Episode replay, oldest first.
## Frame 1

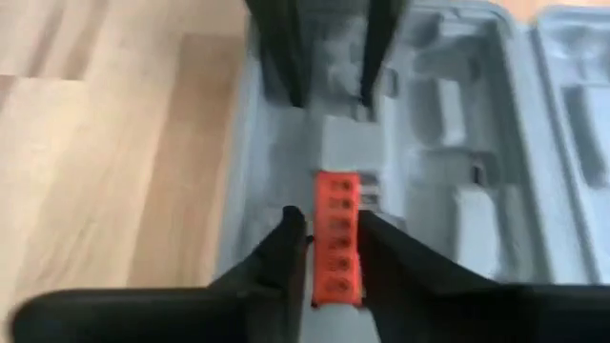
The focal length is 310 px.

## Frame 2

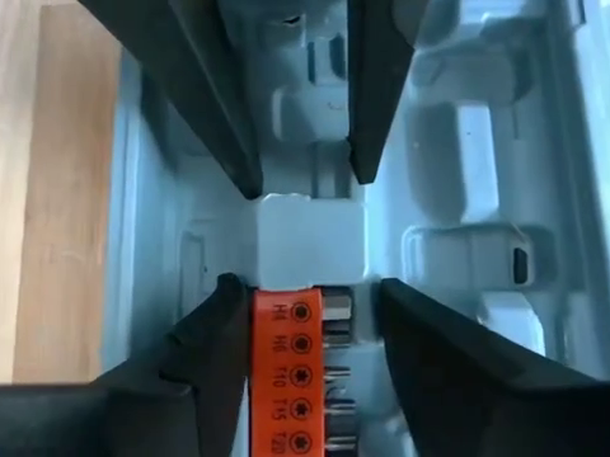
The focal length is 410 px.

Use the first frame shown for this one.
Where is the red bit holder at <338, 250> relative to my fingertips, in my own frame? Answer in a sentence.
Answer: Head 0 mm right, 5 mm down and 8 mm back.
